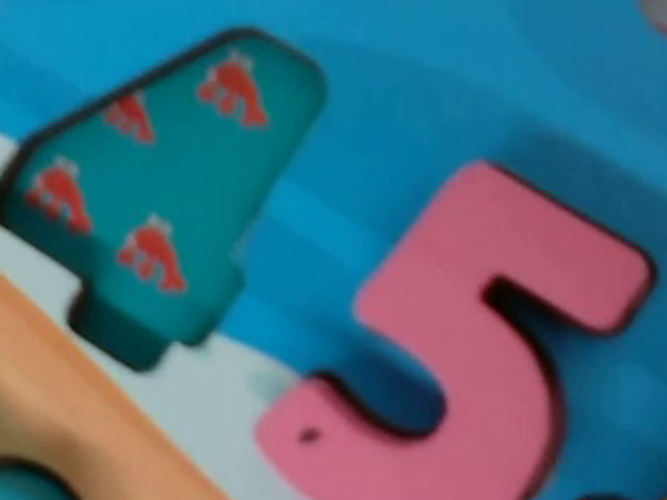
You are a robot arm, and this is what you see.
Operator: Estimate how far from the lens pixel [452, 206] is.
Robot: 13.5 centimeters
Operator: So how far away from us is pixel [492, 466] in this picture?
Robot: 13.4 centimeters
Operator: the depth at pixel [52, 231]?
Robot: 14.7 centimeters
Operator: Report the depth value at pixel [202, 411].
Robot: 14.4 centimeters
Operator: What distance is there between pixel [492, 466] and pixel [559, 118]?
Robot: 3.7 centimeters
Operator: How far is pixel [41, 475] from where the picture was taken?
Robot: 14.7 centimeters
